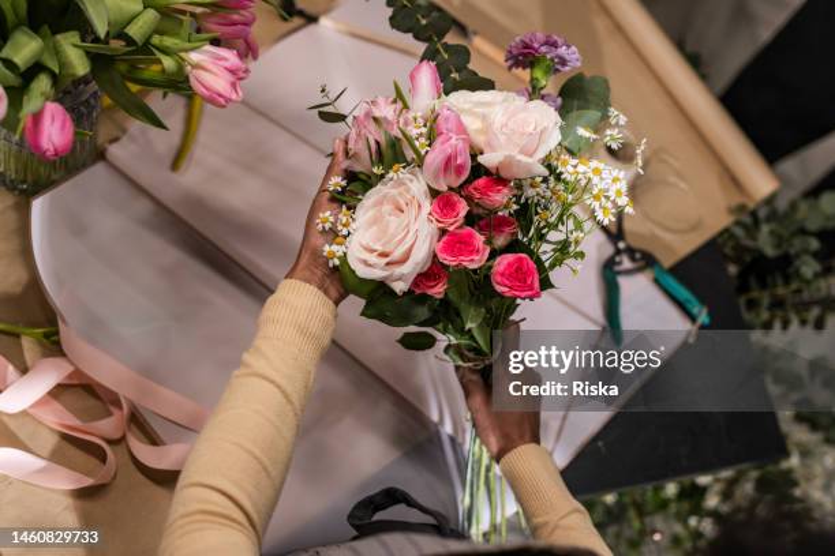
* **object width the scissors near (636, 266):** 3.4 inches.
* **grip width for the white rose near (393, 232):** 3.3 inches.
* **the bouquet of flowers near (471, 201) width:** 10.1 inches.
* **the white rose near (393, 232) ↔ the scissors near (636, 266) distance:** 18.0 inches.
